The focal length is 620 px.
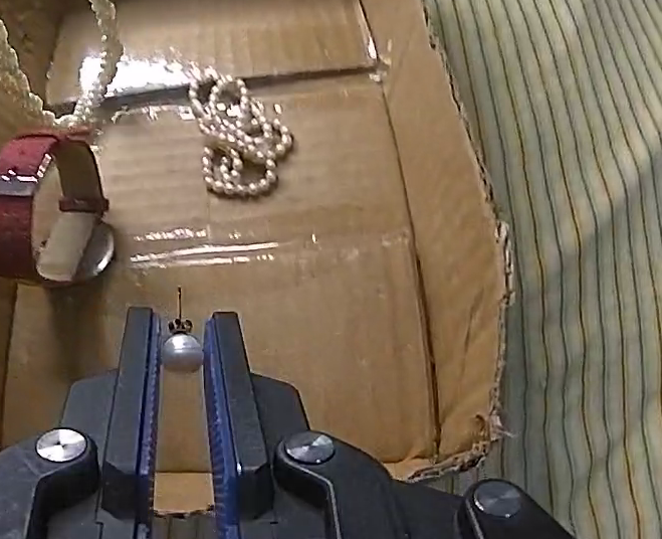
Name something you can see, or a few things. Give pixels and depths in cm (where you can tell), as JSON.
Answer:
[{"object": "small pearl strand", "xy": [242, 139]}, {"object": "pearl earring", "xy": [182, 355], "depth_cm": 12.6}, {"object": "open cardboard box", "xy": [448, 109], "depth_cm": 19.3}, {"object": "red-strap watch", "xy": [46, 209]}]

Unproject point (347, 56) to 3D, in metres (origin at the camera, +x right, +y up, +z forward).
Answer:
(0.010, 0.094, 0.268)

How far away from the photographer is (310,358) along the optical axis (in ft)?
0.700

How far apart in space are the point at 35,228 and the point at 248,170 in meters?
0.092

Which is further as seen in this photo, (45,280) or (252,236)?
(252,236)

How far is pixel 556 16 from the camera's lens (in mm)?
283

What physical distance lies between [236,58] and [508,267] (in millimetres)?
168

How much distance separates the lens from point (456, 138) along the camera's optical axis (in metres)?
0.190

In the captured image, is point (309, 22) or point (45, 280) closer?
point (45, 280)

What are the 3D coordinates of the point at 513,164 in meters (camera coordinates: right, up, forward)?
(0.078, 0.041, 0.251)

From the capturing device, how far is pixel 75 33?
0.274m

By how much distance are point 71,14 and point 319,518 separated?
29.3cm

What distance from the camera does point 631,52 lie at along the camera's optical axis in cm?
27.6

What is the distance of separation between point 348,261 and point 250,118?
0.249ft

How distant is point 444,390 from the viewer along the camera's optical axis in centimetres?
20.2

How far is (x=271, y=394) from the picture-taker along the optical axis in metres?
0.095

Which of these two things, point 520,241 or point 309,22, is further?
point 309,22

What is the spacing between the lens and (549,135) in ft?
0.843
